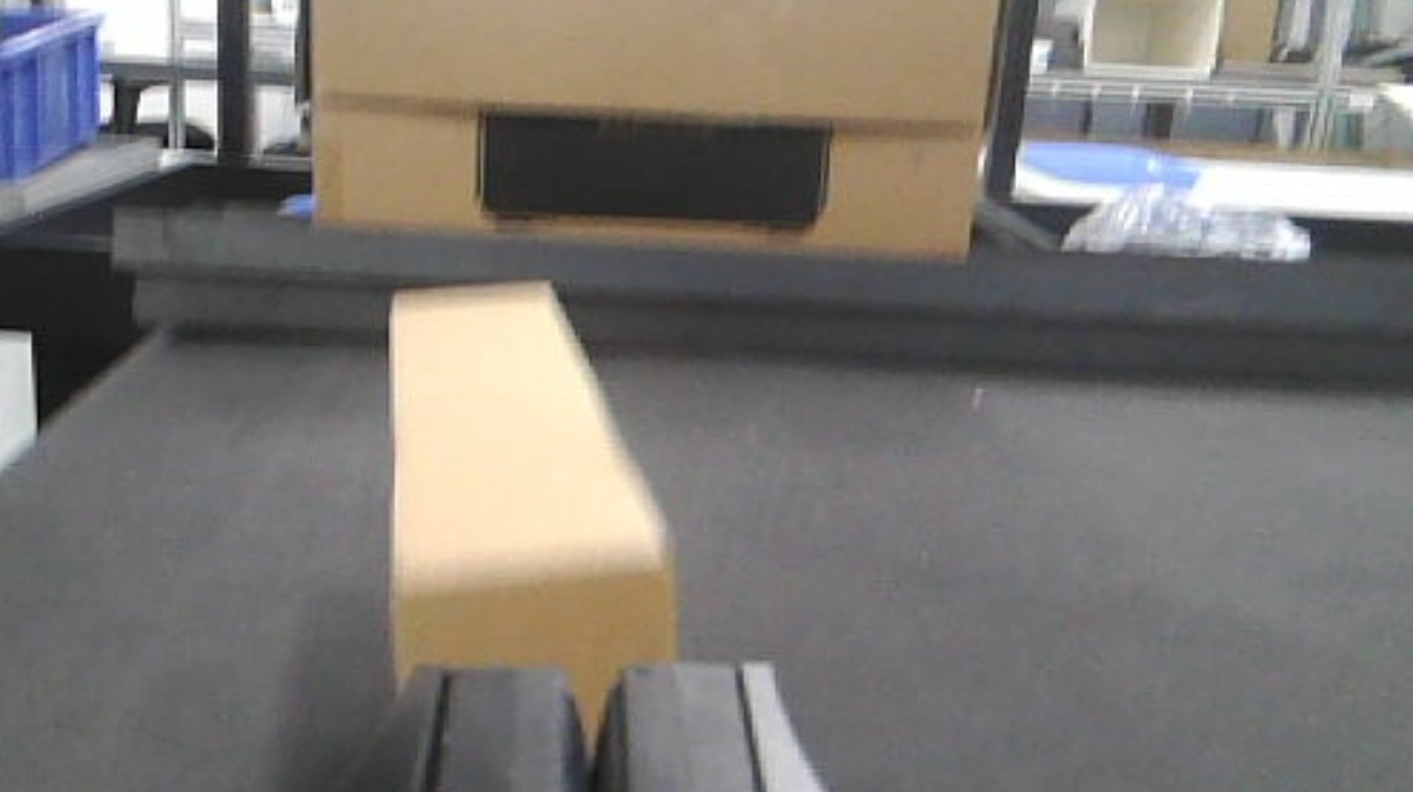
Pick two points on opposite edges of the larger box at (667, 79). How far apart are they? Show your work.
Real span: about 46.8 cm
Edges: (312, 65), (987, 93)
Span in pixels = sqrt((987 - 312)^2 + (93 - 65)^2) = 676 px
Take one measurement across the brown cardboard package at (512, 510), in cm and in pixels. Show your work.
Real span: about 5.9 cm
Edges: (392, 512), (655, 509)
Span in pixels = sqrt((655 - 392)^2 + (512 - 509)^2) = 263 px
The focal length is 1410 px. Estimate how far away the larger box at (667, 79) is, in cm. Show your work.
Depth = focal length * real span / span in pixels = 1410 * 46.8 / 676 = 97.6 cm
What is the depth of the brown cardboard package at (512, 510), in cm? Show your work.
Depth = focal length * real span / span in pixels = 1410 * 5.9 / 263 = 31.6 cm
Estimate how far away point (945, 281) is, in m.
0.981
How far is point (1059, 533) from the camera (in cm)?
71.6
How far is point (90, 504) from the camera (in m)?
0.697
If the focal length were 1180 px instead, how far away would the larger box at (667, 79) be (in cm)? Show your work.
Depth = focal length * real span / span in pixels = 1180 * 46.8 / 676 = 81.7 cm
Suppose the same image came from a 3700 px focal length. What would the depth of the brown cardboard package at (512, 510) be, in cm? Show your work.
Depth = focal length * real span / span in pixels = 3700 * 5.9 / 263 = 83.0 cm
